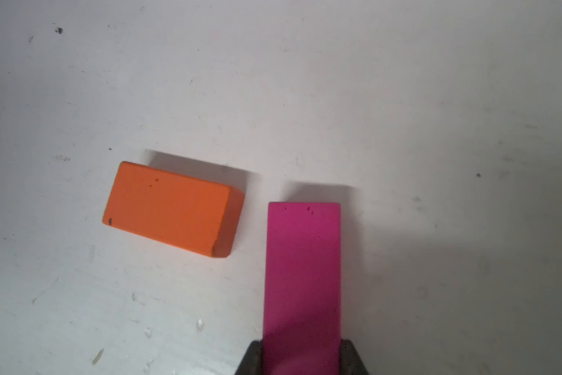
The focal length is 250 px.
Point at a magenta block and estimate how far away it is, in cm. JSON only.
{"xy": [303, 285], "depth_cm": 9.1}
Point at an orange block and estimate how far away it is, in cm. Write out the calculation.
Location: (173, 210)
Edge pixels: (111, 190), (237, 226)
Apparent size = √((237 - 111)² + (226 - 190)²) = 131 px
Physical size ≈ 6.1 cm
Distance from the camera = focal length · physical size / apparent size = 250 · 6.1 / 131 = 11.6 cm
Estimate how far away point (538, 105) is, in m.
0.10
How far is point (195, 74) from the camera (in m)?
0.13
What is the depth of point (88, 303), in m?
0.12
